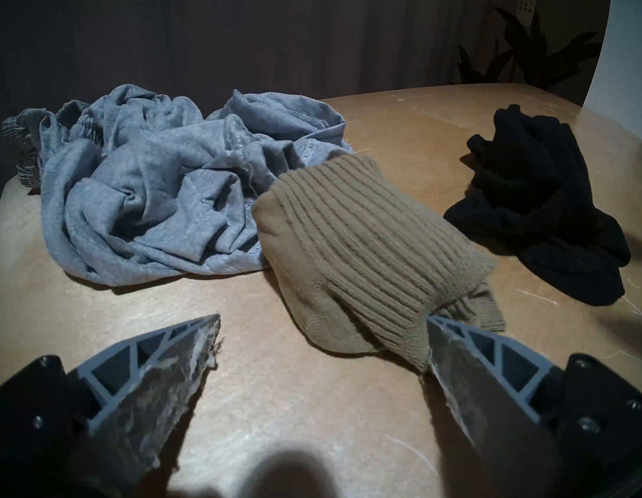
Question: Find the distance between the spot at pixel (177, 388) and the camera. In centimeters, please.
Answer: 8.0

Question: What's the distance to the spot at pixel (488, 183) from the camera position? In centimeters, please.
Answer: 18.2

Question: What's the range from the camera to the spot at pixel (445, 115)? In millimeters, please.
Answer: 375

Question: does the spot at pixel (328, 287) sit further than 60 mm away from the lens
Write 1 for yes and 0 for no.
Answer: 1

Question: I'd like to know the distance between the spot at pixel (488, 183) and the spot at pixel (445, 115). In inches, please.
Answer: 9.7

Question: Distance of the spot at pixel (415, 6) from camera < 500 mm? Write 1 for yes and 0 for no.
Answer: 0

